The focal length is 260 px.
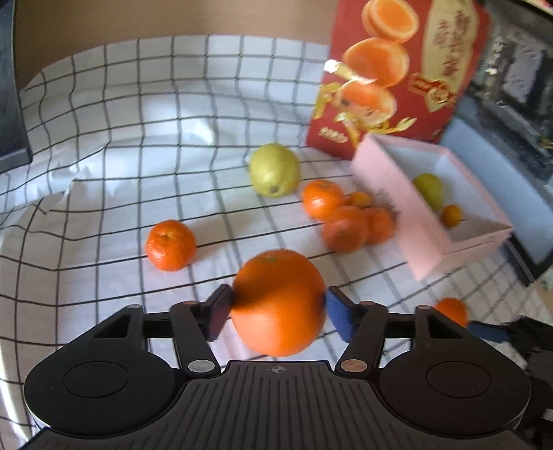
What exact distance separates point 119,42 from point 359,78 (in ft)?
1.06

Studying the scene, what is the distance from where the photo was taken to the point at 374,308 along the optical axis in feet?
0.30

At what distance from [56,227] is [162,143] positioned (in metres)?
0.16

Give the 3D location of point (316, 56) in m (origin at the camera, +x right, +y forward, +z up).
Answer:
(0.060, 0.328, 0.260)

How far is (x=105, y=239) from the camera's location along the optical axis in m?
0.22

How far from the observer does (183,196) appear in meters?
0.28

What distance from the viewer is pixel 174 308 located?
0.09 metres

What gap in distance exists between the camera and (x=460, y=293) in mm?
250

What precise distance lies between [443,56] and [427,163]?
193 millimetres

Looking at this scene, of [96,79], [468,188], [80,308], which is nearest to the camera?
[80,308]

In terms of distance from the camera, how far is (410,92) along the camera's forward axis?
11.67 inches

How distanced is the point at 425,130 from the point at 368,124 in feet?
0.35

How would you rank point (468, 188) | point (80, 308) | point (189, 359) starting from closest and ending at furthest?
1. point (189, 359)
2. point (80, 308)
3. point (468, 188)

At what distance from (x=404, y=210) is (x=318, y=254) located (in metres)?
0.11

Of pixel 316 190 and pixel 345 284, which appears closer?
pixel 345 284

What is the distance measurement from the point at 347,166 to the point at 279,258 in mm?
285

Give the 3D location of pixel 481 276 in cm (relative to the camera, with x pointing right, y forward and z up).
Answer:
(28.6, 27.2, -6.9)

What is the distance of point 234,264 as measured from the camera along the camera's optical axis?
23.4cm

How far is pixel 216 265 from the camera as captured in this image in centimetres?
23.1

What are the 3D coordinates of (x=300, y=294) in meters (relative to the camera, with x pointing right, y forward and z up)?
(0.012, 0.125, -0.033)

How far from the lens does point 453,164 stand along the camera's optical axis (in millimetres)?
366

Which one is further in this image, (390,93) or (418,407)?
(390,93)

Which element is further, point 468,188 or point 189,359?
point 468,188
